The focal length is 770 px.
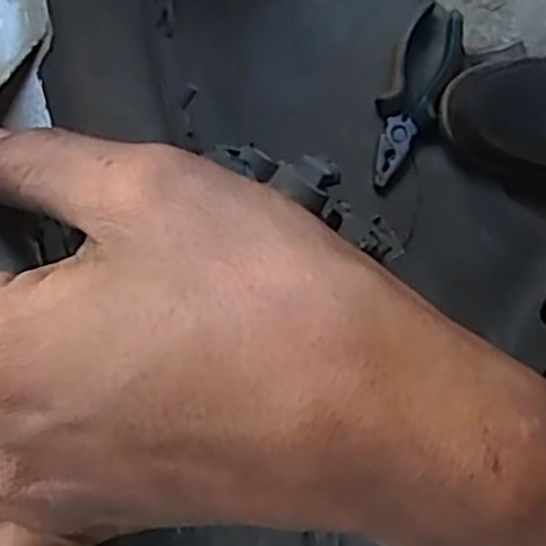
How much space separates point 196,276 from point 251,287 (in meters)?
0.011

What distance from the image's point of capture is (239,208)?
16.0 cm

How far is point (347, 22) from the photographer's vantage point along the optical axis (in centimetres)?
63.2

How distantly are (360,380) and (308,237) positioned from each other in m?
0.031

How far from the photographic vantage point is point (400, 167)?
61.8cm

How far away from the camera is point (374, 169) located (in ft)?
2.023

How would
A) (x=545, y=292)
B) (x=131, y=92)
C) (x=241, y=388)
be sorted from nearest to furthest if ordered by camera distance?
(x=241, y=388), (x=131, y=92), (x=545, y=292)

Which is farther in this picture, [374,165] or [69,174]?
[374,165]

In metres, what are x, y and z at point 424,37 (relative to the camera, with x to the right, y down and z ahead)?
(0.127, -0.196, 0.626)

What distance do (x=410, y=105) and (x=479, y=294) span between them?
16.0cm

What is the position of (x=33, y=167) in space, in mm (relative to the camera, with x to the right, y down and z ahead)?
(-56, -25, 179)

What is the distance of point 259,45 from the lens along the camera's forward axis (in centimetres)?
61.2

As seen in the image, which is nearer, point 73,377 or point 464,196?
point 73,377

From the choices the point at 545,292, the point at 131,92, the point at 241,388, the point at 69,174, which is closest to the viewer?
the point at 241,388

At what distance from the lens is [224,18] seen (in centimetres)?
60.2

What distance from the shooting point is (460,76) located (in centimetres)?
60.7

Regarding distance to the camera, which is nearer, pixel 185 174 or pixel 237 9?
pixel 185 174

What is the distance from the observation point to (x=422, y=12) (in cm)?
61.5

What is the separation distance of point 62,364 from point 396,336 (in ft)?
0.207

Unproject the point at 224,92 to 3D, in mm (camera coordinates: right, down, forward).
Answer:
(-38, -142, 600)

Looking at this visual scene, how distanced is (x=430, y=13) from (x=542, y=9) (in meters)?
0.117

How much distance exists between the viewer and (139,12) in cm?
50.8

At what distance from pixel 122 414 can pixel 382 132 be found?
0.502 metres
